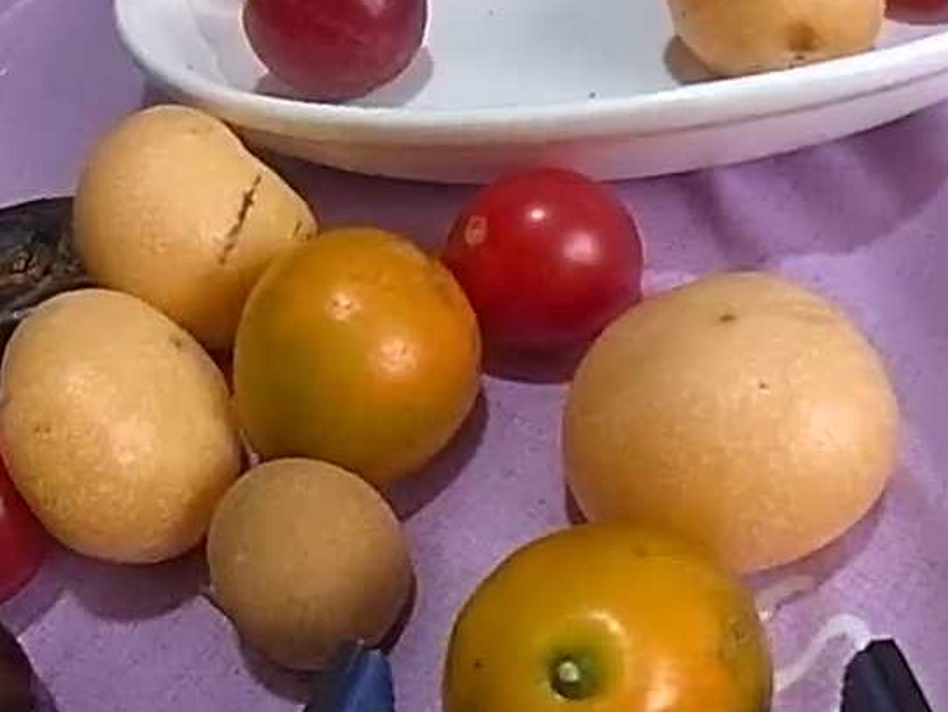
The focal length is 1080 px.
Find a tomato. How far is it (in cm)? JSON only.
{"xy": [606, 667], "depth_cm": 10.7}
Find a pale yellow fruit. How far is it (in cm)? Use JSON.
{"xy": [731, 413], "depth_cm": 13.7}
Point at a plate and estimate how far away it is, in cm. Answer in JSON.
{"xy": [546, 11], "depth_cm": 25.6}
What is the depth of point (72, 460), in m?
0.140
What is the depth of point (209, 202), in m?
0.168
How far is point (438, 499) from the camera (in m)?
0.166
